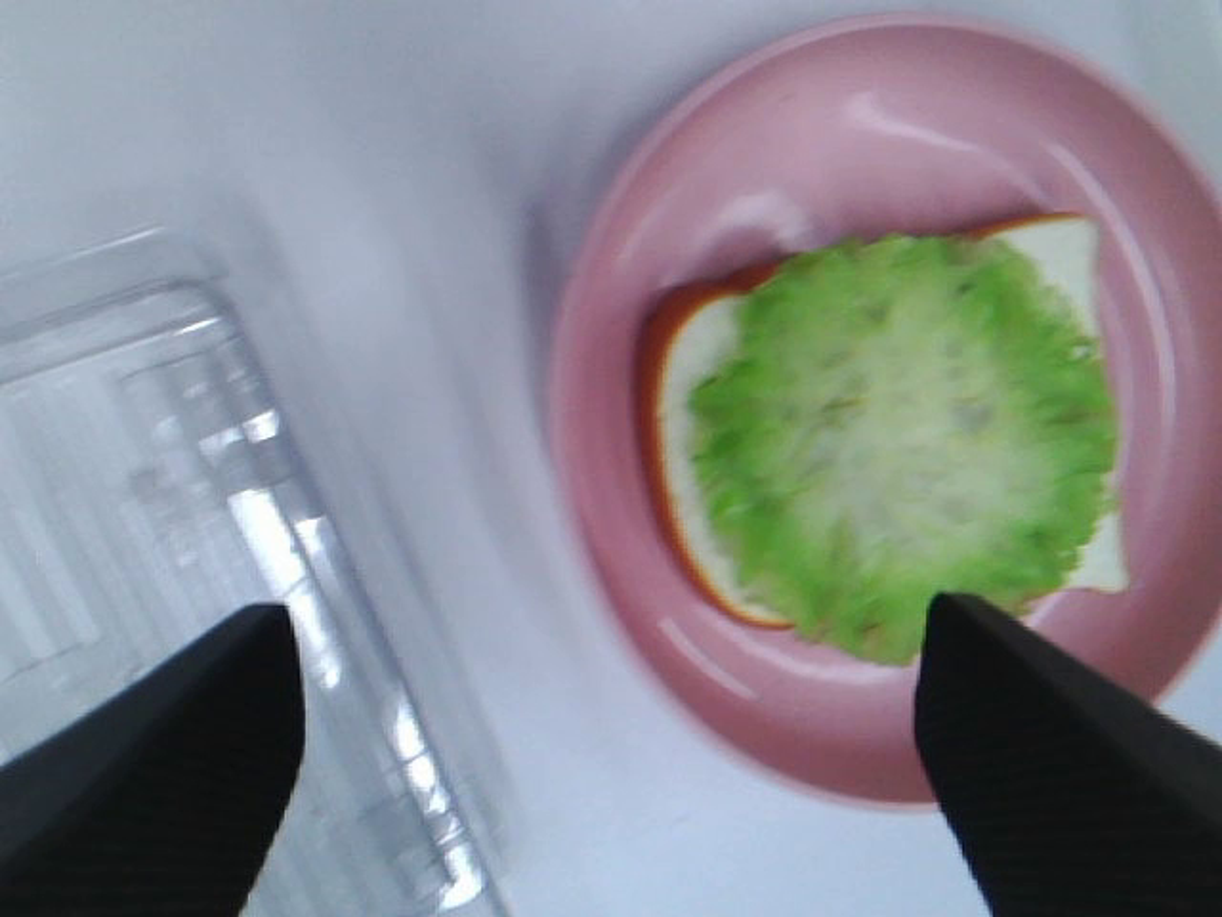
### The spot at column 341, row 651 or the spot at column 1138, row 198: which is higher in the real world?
The spot at column 1138, row 198

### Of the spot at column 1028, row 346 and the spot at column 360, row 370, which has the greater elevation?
The spot at column 1028, row 346

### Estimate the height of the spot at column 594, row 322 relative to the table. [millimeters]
Approx. 15 mm

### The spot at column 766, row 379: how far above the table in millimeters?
Approx. 27 mm

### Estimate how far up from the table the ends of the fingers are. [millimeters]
Approx. 136 mm

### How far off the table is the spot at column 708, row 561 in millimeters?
Approx. 25 mm

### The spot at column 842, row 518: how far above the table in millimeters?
Approx. 29 mm

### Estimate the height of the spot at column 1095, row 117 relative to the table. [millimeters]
Approx. 28 mm

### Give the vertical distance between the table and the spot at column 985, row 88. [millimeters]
Approx. 19 mm

